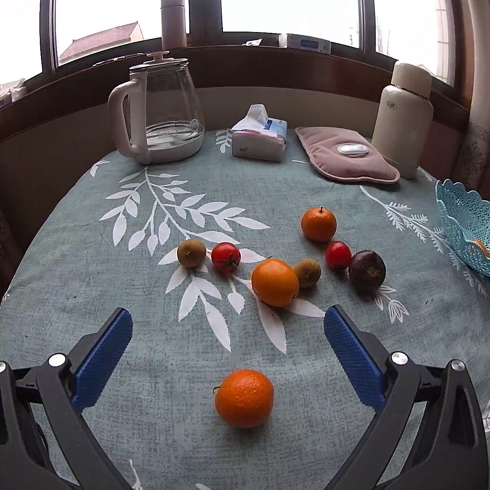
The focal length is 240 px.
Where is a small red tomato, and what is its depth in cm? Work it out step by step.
Location: (225, 254)
Edges: (211, 251), (239, 262)
Apparent size = sqrt((239 - 211)^2 + (262 - 251)^2) = 30 px
True size: about 2.7 cm
Depth = focal length * true size / apparent size = 240 * 2.7 / 30 = 21.6 cm
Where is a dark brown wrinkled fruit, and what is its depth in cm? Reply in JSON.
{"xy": [367, 270], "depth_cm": 18.9}
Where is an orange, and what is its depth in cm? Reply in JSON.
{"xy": [244, 399], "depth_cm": 10.8}
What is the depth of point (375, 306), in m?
0.185
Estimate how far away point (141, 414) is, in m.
0.123
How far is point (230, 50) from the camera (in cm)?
45.2
